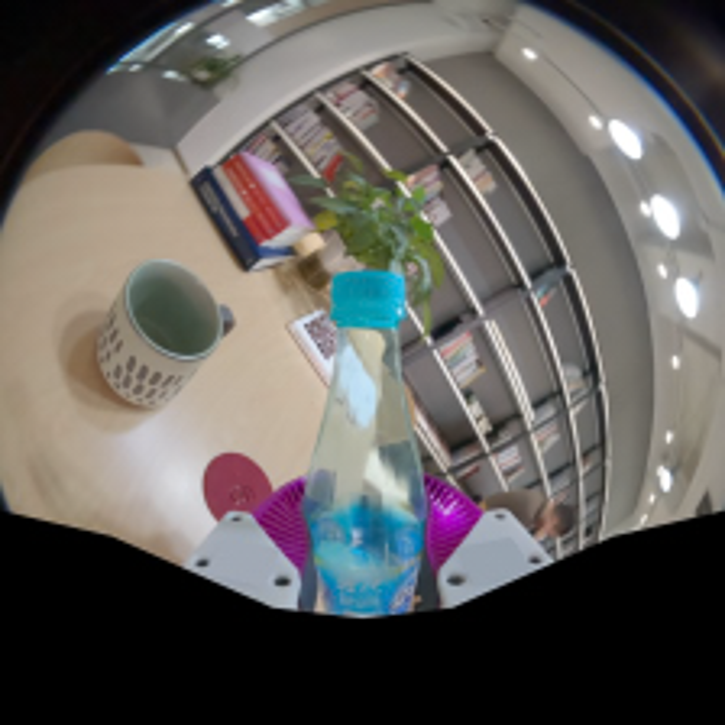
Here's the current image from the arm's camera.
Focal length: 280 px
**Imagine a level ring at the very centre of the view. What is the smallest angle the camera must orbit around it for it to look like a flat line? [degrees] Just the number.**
19

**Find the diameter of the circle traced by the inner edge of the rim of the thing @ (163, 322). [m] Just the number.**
0.089

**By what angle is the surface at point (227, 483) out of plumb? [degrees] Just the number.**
88

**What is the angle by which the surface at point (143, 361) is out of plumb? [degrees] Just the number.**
4

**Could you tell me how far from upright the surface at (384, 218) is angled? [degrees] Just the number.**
57

